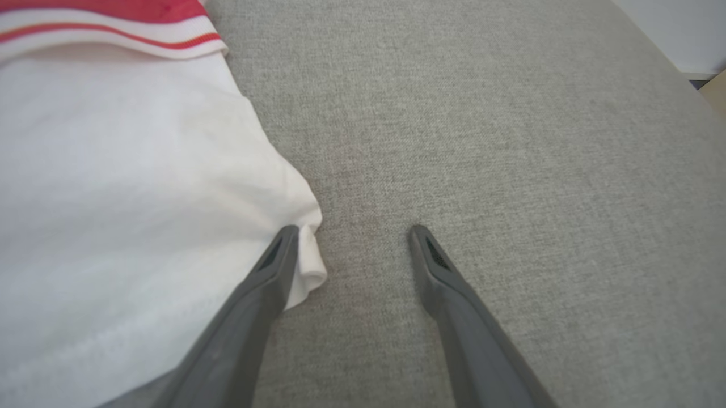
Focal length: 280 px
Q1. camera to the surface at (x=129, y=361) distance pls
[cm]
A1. Roughly 7.6 centimetres.

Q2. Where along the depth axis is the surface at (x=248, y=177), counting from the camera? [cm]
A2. I'd say 8.8 centimetres.

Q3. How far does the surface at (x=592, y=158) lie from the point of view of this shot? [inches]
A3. About 4.8 inches from the camera.

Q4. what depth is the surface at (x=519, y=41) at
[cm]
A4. It's roughly 15.2 centimetres from the lens.

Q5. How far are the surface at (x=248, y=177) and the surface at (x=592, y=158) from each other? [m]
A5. It's about 0.146 metres.

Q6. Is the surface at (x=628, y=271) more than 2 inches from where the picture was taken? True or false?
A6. True

